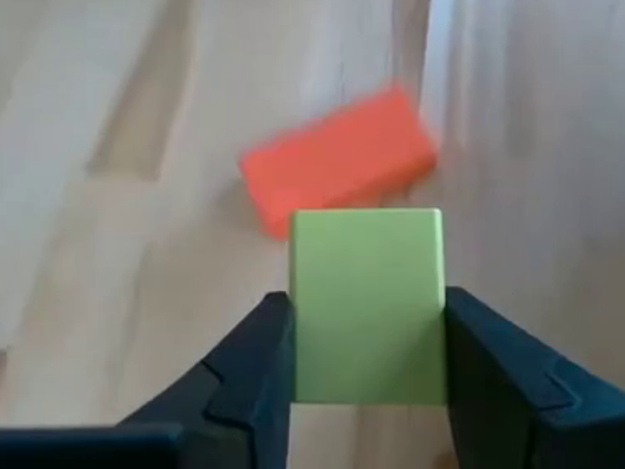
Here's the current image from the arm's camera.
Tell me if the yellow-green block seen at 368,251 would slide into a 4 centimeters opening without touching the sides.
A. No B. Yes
B. Yes
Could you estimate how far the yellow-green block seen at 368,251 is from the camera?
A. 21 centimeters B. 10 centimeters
B. 10 centimeters
